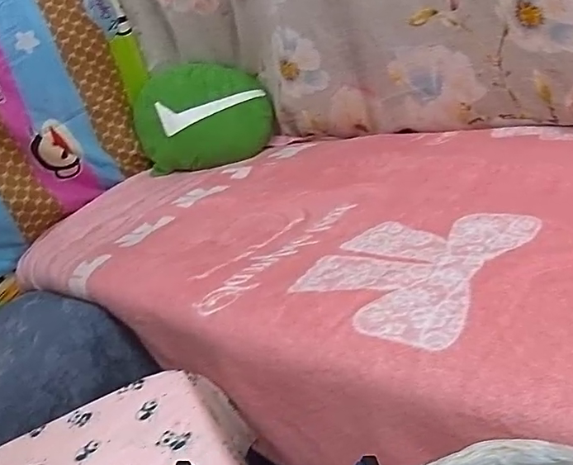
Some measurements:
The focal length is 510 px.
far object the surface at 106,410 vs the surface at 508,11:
The surface at 508,11
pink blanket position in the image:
561,312
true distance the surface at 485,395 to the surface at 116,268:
0.618 metres
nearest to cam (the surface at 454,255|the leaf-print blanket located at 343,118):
Not in the image
